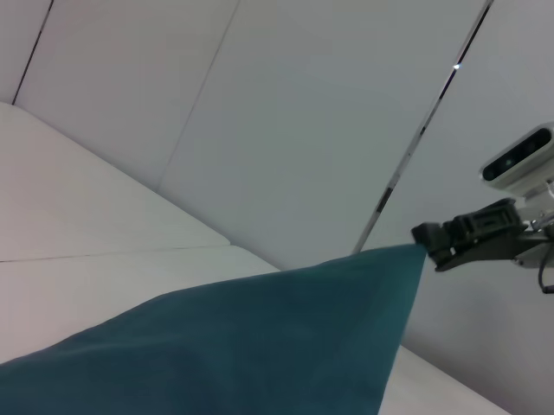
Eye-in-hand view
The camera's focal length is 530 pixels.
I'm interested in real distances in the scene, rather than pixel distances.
Input: What distance is there between the spot at pixel (93, 225) and the spot at pixel (487, 296)? Reply in plain English.
Output: About 55.4 centimetres apart.
Input: Distance of the spot at pixel (93, 225) from the lens? Reply in plain English.
Output: About 66.2 centimetres from the camera.
Input: What is the distance between the camera and the spot at pixel (81, 160)? Reply in plain English.
Output: Around 92.9 centimetres.
